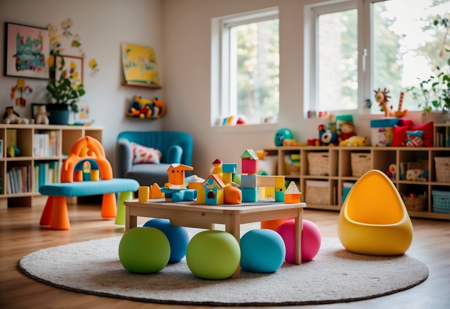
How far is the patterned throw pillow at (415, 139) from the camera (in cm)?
440.2
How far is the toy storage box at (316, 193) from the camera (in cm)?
503.5
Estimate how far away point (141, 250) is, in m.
2.367
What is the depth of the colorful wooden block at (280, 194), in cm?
268.2
